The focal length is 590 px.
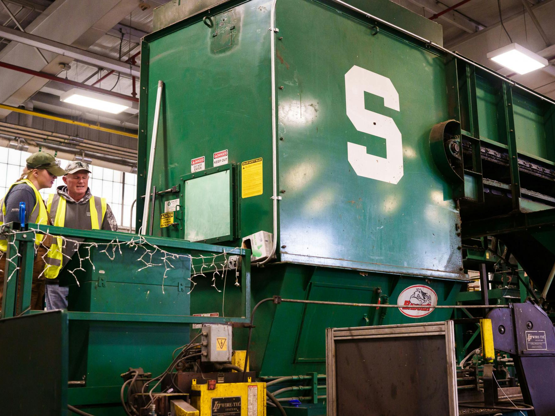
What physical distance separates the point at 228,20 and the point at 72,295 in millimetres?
2600

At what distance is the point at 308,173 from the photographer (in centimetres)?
453

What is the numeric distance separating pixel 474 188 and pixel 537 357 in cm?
205

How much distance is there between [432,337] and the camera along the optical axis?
332 centimetres

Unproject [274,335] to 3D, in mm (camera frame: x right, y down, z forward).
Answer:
(-22, 910, 4254)

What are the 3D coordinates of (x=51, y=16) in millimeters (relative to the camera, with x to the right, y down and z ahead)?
(-3671, -3108, 9634)

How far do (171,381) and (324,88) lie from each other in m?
2.62

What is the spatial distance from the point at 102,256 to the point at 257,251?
1.15 m

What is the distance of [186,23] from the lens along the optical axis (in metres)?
5.27

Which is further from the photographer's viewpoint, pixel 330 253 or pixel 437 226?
pixel 437 226

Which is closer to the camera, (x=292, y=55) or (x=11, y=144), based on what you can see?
(x=292, y=55)

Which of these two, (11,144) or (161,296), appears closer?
(161,296)

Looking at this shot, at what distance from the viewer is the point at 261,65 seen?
4.59m

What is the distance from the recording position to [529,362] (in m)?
4.25

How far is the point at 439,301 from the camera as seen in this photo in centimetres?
543

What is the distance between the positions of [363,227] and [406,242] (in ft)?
1.81

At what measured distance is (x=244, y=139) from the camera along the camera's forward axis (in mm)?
4616

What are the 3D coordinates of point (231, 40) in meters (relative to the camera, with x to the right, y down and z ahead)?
(-0.38, -1.38, 4.87)

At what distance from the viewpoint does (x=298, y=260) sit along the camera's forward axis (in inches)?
170

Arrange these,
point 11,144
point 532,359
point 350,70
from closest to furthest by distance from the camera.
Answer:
point 532,359 → point 350,70 → point 11,144

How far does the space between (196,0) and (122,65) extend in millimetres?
5709

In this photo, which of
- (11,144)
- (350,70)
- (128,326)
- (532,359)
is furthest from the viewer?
(11,144)

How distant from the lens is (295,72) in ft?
15.2
